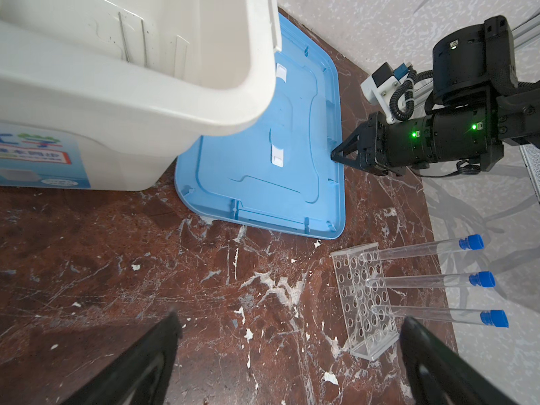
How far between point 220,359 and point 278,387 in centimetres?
7.6

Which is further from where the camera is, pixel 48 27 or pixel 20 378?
pixel 48 27

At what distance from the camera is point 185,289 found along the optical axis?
22.3 centimetres

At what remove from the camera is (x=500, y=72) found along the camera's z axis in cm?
19.6

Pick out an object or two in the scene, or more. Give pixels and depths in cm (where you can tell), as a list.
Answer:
- blue label (18, 150): 11.3 cm
- blue lid (270, 150): 31.1 cm
- clear holed rack (361, 301)

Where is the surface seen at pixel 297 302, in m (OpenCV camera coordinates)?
(0.036, 0.117, 0.285)

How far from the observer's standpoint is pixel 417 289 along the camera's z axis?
1.461ft

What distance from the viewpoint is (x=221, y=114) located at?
0.08 metres

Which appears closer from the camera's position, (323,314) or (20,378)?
(20,378)

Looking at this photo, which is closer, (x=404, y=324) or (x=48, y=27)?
(x=404, y=324)

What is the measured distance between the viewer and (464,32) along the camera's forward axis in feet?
0.71

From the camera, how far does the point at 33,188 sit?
186 mm

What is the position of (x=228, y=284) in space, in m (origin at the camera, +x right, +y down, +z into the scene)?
(-0.042, 0.081, 0.245)

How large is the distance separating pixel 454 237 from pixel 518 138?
46.8 cm

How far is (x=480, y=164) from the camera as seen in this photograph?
0.754 feet

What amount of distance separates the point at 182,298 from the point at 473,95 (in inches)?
13.67

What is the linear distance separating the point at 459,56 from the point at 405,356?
0.27 m

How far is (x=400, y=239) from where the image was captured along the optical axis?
1.486 ft
